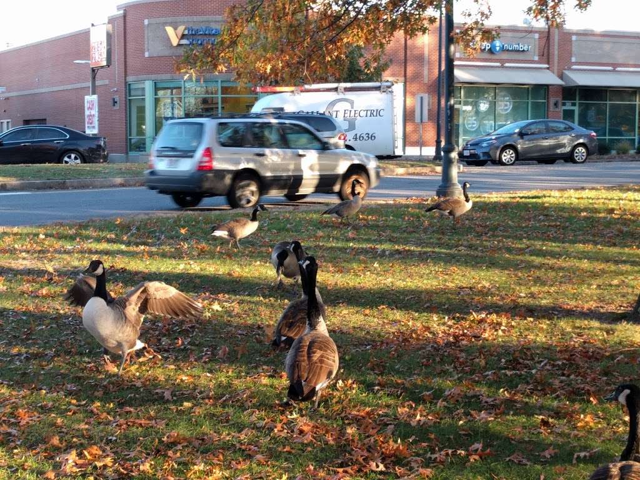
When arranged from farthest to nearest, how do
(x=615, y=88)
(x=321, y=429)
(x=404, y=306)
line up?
(x=615, y=88)
(x=404, y=306)
(x=321, y=429)

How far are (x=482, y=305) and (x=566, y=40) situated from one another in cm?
4321

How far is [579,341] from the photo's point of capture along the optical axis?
7.15 m

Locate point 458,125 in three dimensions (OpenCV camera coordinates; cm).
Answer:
(759, -629, 4553)

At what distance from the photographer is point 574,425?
5391 mm

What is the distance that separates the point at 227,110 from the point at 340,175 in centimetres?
2507

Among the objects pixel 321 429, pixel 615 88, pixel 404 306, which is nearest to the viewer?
pixel 321 429

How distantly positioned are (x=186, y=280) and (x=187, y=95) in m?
33.3

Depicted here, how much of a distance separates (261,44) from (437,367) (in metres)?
7.19

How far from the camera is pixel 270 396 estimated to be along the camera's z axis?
6.09 meters

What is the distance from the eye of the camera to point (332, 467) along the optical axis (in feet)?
16.0

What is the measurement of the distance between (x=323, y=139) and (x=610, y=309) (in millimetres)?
10219

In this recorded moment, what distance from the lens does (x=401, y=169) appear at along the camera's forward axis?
28047 mm

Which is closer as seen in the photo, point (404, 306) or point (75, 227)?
point (404, 306)

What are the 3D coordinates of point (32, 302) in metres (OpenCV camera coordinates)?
(-3.05, 0.66, 8.79)

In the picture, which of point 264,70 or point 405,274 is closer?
point 405,274

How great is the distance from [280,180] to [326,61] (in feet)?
15.4

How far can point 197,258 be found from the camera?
36.4ft

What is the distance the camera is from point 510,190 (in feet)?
65.9

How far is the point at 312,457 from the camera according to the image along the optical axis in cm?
503

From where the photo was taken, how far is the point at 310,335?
5895 mm

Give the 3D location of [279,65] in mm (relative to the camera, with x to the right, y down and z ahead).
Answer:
(-589, -2503, 11945)

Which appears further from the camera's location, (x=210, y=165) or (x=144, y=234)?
(x=210, y=165)
